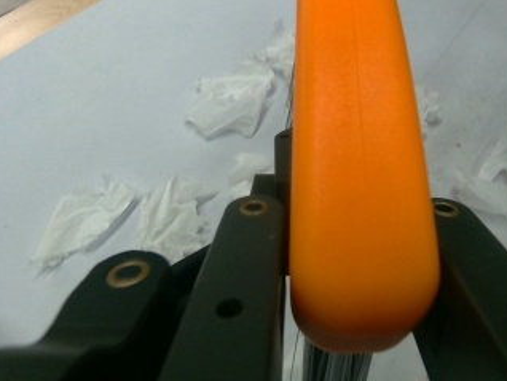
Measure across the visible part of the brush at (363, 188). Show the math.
True span ≈ 2.9 cm
Opposite edges: (290, 190), (427, 187)
Apparent span = √((427 − 290)² + (190 − 187)²) = 137 px
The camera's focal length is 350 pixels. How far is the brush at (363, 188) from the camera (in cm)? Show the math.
Distance = focal length × true span / apparent span = 350 × 2.9 / 137 = 7.4 cm
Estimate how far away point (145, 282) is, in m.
0.062
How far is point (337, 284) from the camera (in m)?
0.064
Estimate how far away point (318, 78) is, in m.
0.082
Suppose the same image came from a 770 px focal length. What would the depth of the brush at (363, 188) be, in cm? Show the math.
Distance = focal length × true span / apparent span = 770 × 2.9 / 137 = 16.3 cm
